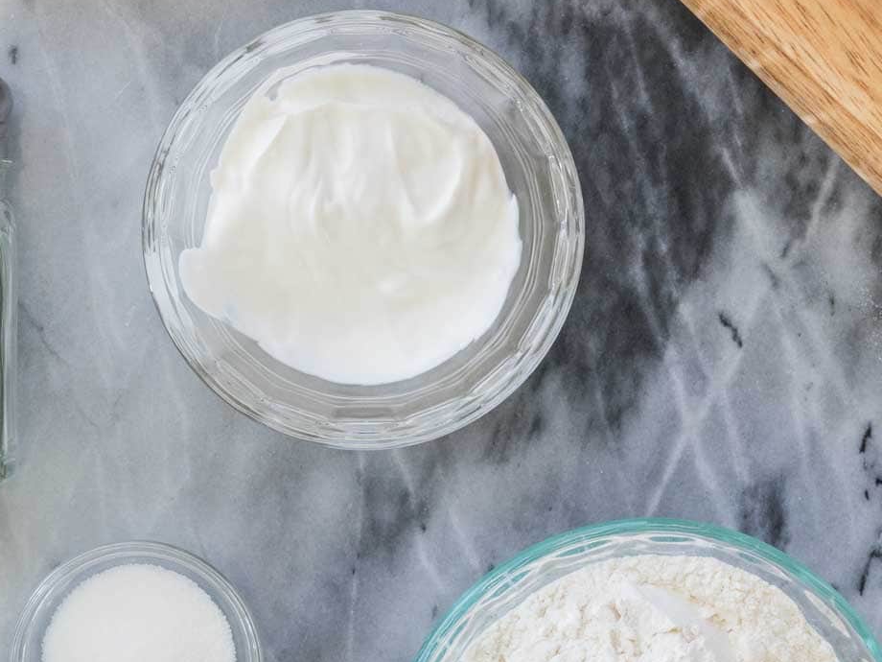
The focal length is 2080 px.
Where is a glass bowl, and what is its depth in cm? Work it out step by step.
Location: (520, 166)
Endpoints: (147, 182), (577, 280)
Span in the image = sqrt((577 - 147)**2 + (280 - 182)**2) = 441 px
Physical span ~ 10.4 cm
Distance = focal length * physical span / span in the image = 2080 * 10.4 / 441 = 49.1 cm
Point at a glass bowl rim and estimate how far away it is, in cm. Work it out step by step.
Location: (429, 413)
Endpoints: (305, 16), (426, 439)
Span in the image = sqrt((426 - 305)**2 + (439 - 16)**2) = 440 px
Physical span ~ 10.3 cm
Distance = focal length * physical span / span in the image = 2080 * 10.3 / 440 = 48.7 cm
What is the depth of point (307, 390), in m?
0.498
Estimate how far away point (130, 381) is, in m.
0.504
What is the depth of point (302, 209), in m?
0.482
